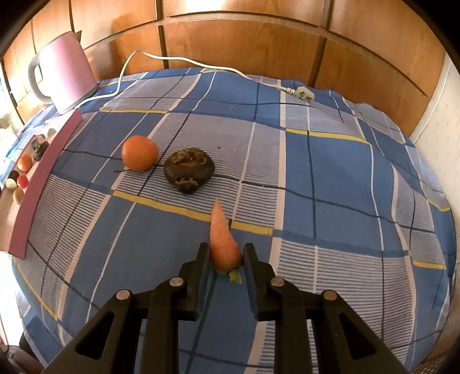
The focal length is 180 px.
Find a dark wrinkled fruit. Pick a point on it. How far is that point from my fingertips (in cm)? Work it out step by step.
Where the fingertips would meet: pixel (227, 249), depth ≈ 12.9 cm
Dark wrinkled fruit: pixel (189, 168), depth ≈ 14.9 cm
Ahead = object depth - fingertip depth = 14.9 - 12.9 = 2.0 cm
Right of the fingertips ≈ -3.3 cm
Down from the fingertips ≈ -6.5 cm
Total distance = √(ahead² + right² + down²) = √(2.0² + (-3.3)² + (-6.5)²) = 7.6 cm
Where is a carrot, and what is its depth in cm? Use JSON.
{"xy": [226, 256], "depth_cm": 11.6}
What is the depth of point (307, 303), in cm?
6.5
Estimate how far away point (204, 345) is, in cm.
9.1
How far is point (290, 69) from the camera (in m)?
0.312
